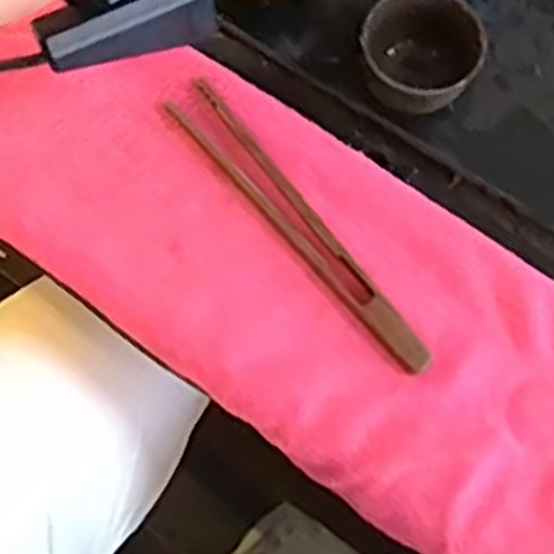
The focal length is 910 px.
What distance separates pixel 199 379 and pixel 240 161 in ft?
0.349

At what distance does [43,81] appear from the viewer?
1.505ft

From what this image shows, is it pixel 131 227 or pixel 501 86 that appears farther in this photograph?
pixel 501 86

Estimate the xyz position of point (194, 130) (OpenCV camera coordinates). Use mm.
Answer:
(-42, -74, 452)

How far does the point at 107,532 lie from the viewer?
55.7cm

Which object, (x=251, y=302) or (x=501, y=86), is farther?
(x=501, y=86)

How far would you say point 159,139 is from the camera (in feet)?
1.486

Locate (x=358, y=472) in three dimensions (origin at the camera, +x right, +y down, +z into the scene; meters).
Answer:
(0.035, 0.084, 0.413)

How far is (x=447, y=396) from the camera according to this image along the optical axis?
42.1 centimetres

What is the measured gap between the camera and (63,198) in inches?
17.56

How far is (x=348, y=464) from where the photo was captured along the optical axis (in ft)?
1.357

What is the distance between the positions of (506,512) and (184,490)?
21.99 inches

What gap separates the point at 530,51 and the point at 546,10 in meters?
0.029

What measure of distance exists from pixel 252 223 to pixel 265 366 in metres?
0.068

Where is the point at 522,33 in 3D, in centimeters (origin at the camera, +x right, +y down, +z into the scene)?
(13.4, -13.4, 49.5)

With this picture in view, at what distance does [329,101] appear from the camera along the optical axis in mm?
502

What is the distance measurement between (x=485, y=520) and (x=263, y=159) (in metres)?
0.190

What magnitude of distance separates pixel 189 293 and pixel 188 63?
119 millimetres

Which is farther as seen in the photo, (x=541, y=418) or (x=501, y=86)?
(x=501, y=86)

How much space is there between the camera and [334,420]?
418 mm

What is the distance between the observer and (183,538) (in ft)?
3.004
